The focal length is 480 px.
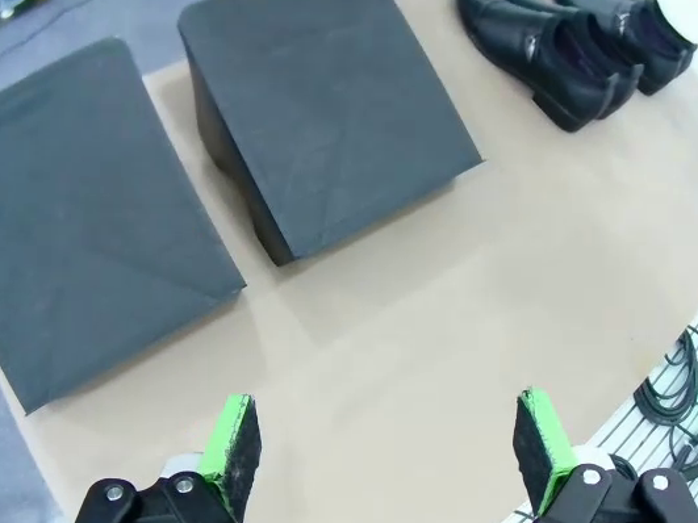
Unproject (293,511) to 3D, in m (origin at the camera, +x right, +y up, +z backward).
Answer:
(-0.050, -0.218, -0.374)

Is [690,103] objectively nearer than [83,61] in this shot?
No

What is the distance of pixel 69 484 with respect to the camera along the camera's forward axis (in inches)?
13.44

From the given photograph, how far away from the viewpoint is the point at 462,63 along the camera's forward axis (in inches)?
22.42

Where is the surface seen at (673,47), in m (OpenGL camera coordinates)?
(0.517, 0.350, -0.582)

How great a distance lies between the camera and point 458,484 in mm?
405

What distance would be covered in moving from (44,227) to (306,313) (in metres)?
0.24

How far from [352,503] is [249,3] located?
465 mm

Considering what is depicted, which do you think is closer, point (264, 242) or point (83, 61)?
point (83, 61)

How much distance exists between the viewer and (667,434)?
0.61 m

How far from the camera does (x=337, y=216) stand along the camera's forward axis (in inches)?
15.77

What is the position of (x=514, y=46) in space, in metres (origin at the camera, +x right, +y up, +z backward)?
(0.206, 0.274, -0.534)

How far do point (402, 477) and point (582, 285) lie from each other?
0.29m

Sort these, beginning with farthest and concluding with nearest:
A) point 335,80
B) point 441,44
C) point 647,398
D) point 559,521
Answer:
point 647,398 → point 441,44 → point 335,80 → point 559,521

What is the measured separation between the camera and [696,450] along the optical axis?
0.60 metres

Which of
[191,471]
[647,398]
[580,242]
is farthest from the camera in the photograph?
[647,398]

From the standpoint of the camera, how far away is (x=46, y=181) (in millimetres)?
322

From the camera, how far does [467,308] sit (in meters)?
0.46

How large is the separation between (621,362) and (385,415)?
288mm

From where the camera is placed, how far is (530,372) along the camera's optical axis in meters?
0.45

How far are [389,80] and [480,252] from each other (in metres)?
0.20

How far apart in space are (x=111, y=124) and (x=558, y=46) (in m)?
0.52

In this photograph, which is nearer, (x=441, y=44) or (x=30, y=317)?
(x=30, y=317)
